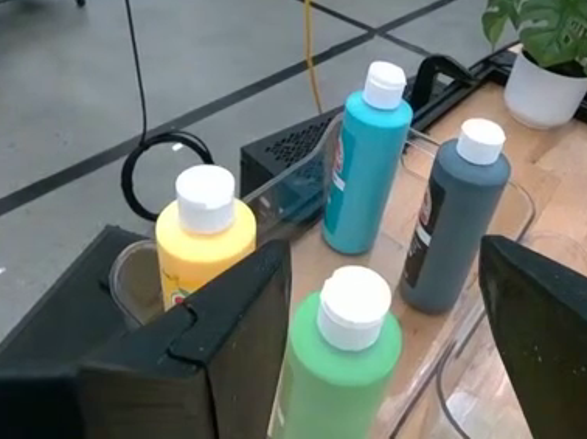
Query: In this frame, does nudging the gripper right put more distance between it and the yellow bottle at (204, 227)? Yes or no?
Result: Yes
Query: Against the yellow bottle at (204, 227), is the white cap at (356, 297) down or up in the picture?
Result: down
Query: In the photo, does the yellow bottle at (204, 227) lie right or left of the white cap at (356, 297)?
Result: left
